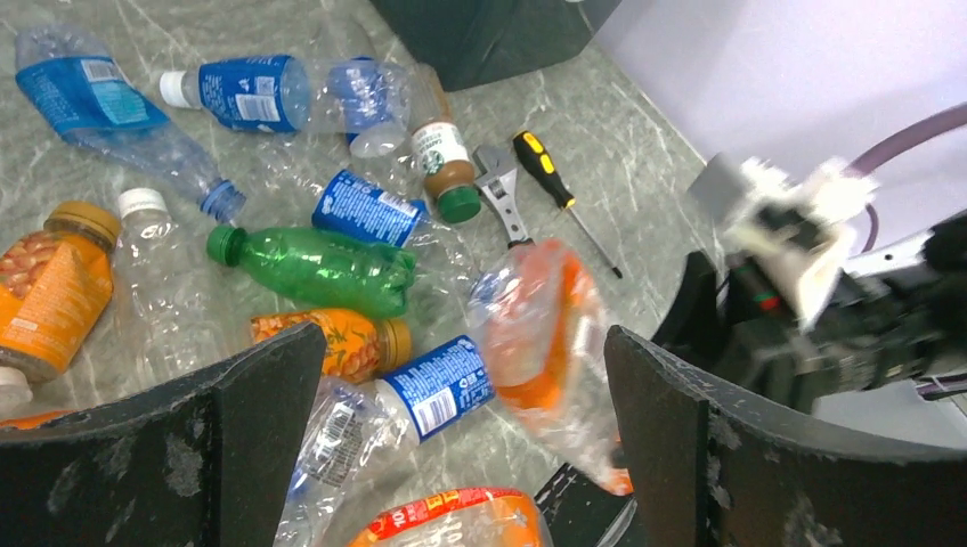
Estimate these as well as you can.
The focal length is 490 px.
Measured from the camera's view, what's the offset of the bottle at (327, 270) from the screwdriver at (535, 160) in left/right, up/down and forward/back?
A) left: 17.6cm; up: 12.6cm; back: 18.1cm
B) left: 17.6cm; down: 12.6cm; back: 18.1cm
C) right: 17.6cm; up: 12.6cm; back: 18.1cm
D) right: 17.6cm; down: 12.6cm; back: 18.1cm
B
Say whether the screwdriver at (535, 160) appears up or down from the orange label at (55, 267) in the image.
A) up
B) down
A
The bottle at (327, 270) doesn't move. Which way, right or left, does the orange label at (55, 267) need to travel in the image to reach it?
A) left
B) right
B
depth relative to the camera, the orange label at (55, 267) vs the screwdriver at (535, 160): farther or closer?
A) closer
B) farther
A
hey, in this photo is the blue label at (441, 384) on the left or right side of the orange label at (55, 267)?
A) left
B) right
B
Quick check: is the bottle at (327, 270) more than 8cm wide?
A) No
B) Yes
A
